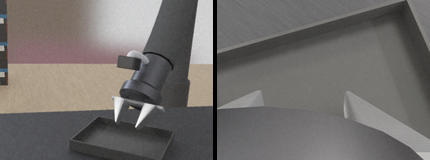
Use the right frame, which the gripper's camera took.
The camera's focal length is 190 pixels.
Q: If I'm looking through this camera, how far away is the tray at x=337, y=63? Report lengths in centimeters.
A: 15.0
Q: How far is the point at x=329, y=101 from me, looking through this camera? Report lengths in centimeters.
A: 14.3
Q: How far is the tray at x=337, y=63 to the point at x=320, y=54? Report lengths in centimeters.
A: 1.5
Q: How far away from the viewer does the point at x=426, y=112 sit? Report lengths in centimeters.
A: 13.8
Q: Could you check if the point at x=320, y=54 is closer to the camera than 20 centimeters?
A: yes
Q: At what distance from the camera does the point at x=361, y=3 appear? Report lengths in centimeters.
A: 16.4
